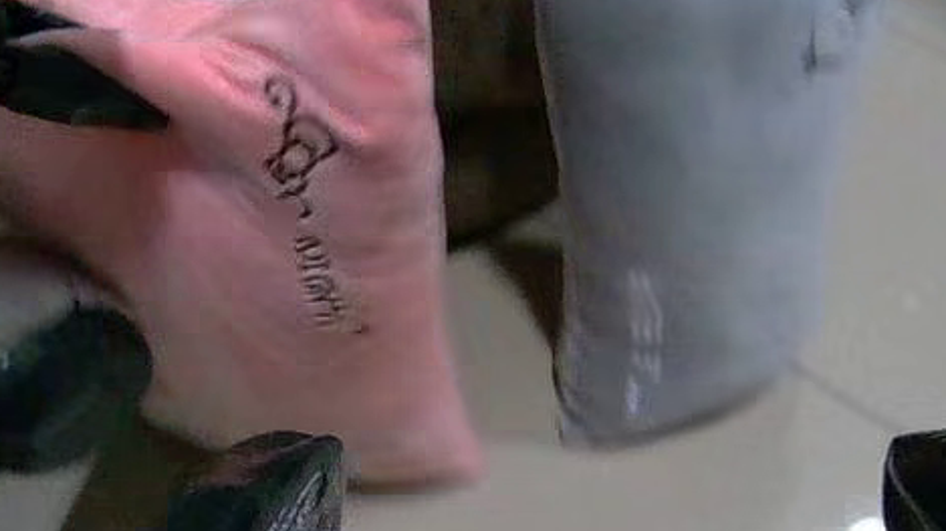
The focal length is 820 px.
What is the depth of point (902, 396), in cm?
77.1
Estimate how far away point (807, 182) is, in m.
0.56
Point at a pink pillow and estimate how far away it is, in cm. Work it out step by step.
Position in the image: (251, 198)
Edge pixels: (44, 242), (443, 197)
Span in the image = sqrt((443 - 44)^2 + (242 - 197)^2) = 402 px
True span: about 19.0 cm
Distance from the camera = focal length * true span / span in the image = 820 * 19.0 / 402 = 38.8 cm
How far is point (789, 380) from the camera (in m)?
0.76
